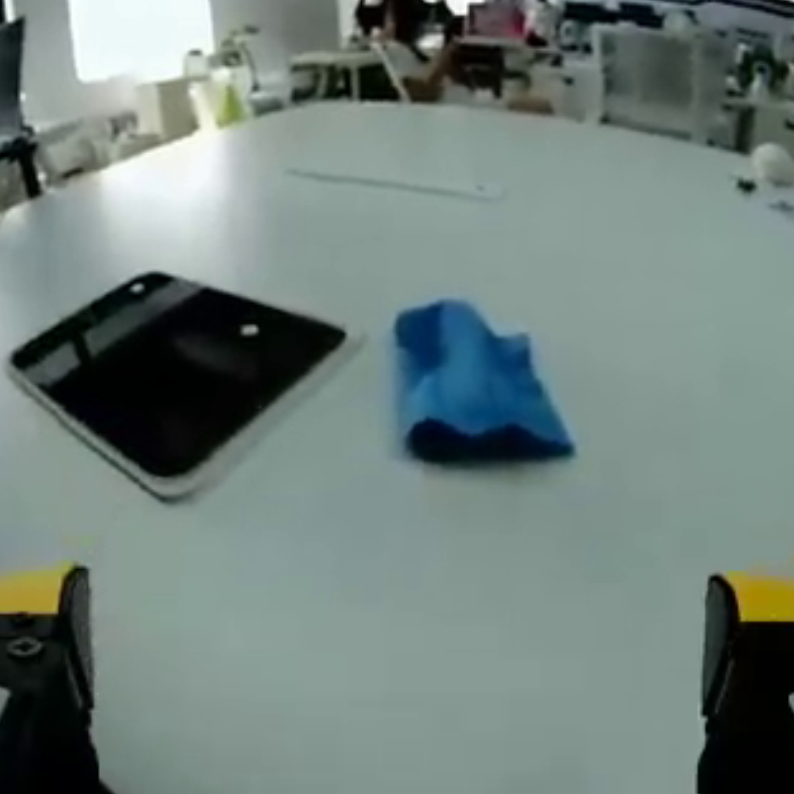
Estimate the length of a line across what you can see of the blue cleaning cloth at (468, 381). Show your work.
Physical span ≈ 8.0 cm
Edges: (397, 381), (541, 381)
Span in the image = 541 − 397 = 144 px
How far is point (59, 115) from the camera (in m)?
4.19
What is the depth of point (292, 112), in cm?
119.2
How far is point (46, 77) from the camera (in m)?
3.96
